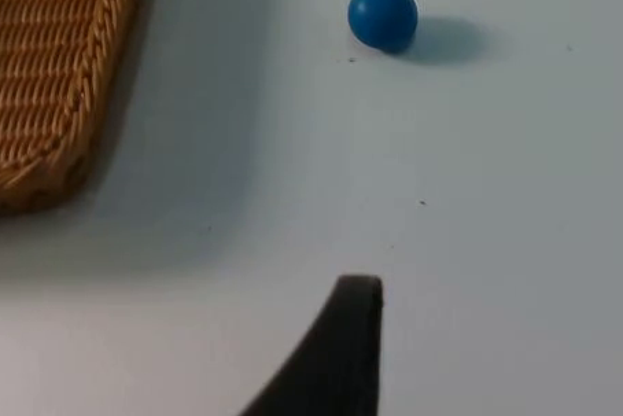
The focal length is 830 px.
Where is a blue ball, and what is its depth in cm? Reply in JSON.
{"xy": [383, 13], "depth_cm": 50.6}
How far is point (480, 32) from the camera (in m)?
0.537
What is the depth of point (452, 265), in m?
0.428
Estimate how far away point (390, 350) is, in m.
0.401
